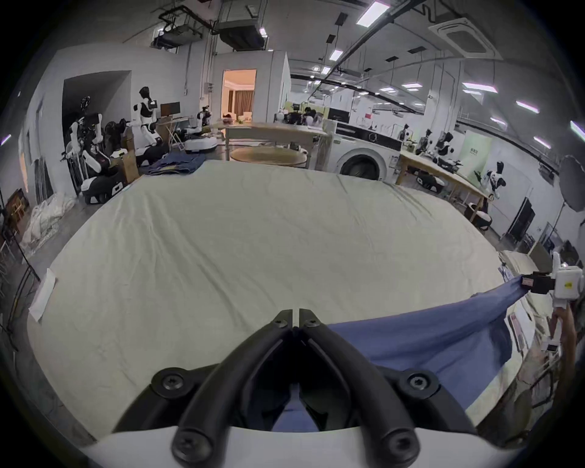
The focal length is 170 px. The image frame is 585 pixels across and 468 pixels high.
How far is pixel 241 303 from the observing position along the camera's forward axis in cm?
26.4

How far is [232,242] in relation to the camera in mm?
371

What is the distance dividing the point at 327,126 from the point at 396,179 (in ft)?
2.514

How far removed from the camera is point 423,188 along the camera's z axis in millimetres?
3349

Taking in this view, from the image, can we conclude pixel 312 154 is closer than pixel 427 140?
Yes

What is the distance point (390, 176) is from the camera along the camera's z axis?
1288 millimetres

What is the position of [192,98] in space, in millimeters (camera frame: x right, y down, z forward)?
(-3067, -4173, 3630)

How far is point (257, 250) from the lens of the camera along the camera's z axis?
0.364 m

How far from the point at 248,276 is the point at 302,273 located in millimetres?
104

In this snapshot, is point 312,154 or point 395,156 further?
point 312,154

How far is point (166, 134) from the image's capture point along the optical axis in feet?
9.505

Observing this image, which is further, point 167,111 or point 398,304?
point 167,111

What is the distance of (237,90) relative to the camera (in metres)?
4.592

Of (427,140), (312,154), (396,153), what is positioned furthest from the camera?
(427,140)

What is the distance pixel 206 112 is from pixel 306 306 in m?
3.797

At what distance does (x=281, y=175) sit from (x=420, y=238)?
2.031ft

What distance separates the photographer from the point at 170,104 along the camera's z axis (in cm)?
299.1

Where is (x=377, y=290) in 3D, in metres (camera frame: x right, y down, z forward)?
(0.174, 0.115, 0.318)

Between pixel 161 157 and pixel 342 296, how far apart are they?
361.2cm

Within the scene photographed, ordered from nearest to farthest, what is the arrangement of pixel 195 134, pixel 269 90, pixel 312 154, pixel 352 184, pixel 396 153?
pixel 352 184
pixel 396 153
pixel 312 154
pixel 195 134
pixel 269 90

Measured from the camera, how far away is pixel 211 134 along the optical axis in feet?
10.453

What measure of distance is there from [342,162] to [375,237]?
976 millimetres

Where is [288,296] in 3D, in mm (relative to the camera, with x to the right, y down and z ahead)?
(-8, 107, 288)
